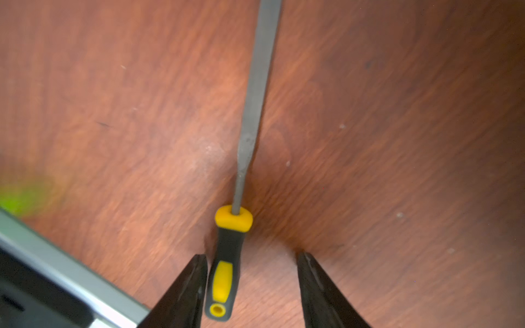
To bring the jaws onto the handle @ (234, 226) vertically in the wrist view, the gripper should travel 2.7 centimeters up.
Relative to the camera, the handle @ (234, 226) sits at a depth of 8.3 centimeters.
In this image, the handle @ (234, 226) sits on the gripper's left.
